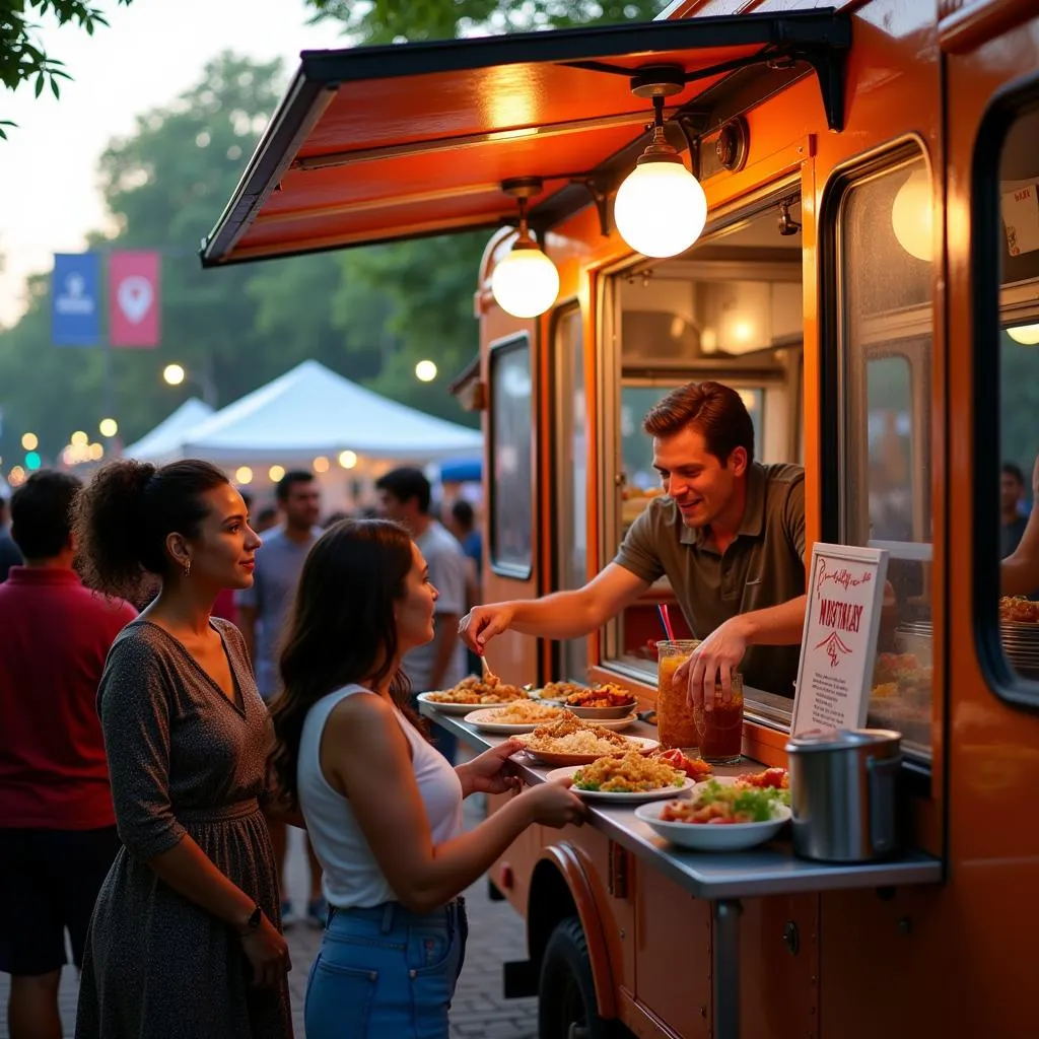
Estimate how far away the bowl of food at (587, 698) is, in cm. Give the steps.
Endpoints: (541, 698), (635, 698)
Actual size ≈ 29.1 cm
Size in pixels = 635 − 541 = 94 px
Focal length ≈ 1400 px
Depth = focal length × actual size / size in pixels = 1400 × 29.1 / 94 = 433.4 cm
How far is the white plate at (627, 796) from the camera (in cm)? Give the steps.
Endpoints: (543, 778), (689, 792)
Actual size ≈ 32.5 cm
Size in pixels = √((689 − 543)² + (792 − 778)²) = 147 px
Depth = focal length × actual size / size in pixels = 1400 × 32.5 / 147 = 309.5 cm
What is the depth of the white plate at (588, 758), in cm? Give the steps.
Endpoints: (523, 747), (656, 750)
Actual size ≈ 33.5 cm
Size in pixels = √((656 − 523)² + (750 − 747)²) = 133 px
Depth = focal length × actual size / size in pixels = 1400 × 33.5 / 133 = 352.6 cm
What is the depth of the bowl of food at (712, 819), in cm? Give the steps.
Endpoints: (634, 815), (791, 815)
Actual size ≈ 31.4 cm
Size in pixels = 791 − 634 = 157 px
Depth = focal length × actual size / size in pixels = 1400 × 31.4 / 157 = 280.0 cm
